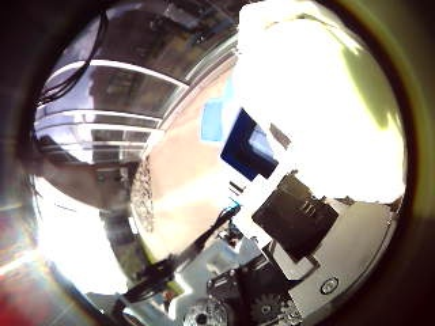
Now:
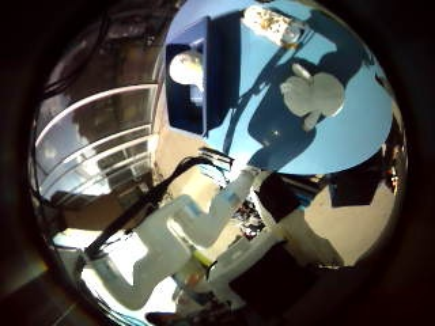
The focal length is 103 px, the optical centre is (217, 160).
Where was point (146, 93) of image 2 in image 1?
[172, 87]
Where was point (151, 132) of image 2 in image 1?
[159, 127]
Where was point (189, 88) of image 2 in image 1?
[252, 130]
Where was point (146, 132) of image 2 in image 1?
[153, 125]
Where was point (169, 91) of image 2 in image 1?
[236, 124]
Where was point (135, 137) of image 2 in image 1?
[138, 124]
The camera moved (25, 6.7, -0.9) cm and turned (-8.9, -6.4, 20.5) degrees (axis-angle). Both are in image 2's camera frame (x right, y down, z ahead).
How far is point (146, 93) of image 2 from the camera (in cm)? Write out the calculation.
In image 1: (172, 87)
Lens distortion: too large to triangulate
Depth by eye ≈ 146.7 cm
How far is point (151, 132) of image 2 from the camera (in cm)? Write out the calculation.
In image 1: (159, 127)
Lens distortion: too large to triangulate
Depth by eye ≈ 240.4 cm
